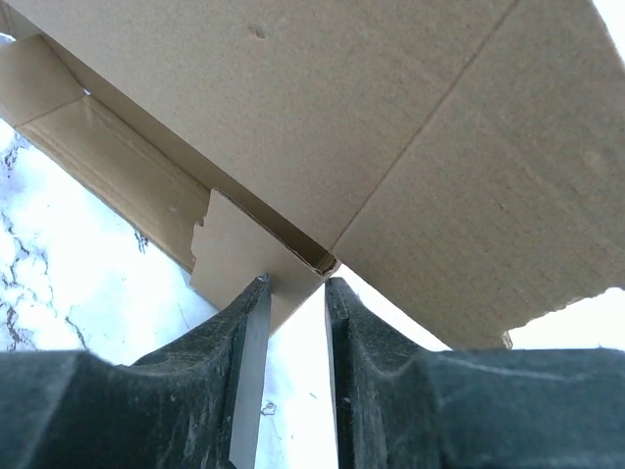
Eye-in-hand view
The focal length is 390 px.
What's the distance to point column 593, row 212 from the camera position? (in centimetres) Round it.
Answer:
8
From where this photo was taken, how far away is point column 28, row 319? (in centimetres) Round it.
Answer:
17
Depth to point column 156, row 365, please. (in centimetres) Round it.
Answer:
7
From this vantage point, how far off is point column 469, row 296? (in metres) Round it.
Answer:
0.11
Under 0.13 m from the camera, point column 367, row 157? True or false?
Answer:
True.
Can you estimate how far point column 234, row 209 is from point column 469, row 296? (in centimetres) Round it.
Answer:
9
